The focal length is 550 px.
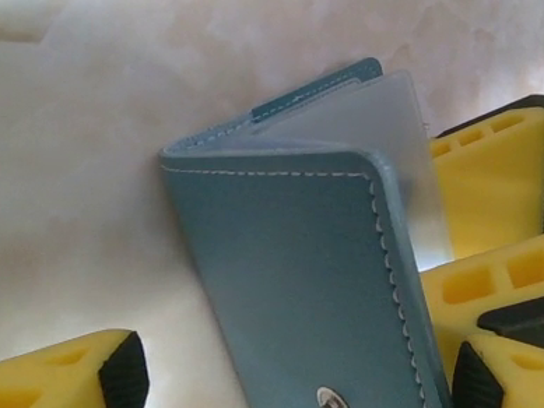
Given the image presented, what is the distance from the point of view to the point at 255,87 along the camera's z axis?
0.504ft

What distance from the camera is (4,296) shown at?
0.113 meters

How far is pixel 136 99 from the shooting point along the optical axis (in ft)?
0.427

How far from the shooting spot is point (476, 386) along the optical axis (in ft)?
0.277

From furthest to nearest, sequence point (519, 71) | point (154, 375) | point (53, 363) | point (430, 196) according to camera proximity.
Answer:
point (519, 71) → point (430, 196) → point (154, 375) → point (53, 363)

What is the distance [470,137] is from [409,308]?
0.331 ft

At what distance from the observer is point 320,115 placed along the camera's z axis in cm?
14.3

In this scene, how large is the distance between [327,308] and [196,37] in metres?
0.078

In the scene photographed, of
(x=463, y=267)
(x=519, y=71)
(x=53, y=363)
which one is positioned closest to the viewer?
(x=53, y=363)

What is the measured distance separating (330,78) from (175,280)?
0.080 meters

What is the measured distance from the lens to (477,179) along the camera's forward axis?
16.5 cm

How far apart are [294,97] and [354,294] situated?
0.081m

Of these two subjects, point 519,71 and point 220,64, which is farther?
point 519,71

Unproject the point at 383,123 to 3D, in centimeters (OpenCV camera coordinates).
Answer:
(3.1, -2.3, 15.2)

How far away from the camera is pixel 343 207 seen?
9.0 centimetres

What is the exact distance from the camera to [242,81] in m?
0.151

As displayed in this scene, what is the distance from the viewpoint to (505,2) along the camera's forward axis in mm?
253

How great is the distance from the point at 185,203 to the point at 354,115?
0.052 m

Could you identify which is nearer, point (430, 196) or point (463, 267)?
point (463, 267)

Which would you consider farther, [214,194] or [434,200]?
[434,200]

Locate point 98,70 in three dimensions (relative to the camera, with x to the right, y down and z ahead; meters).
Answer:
(-0.039, -0.030, 0.124)

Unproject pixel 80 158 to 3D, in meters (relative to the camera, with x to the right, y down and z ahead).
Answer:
(-0.042, -0.010, 0.122)

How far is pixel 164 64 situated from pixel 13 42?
3.5 centimetres
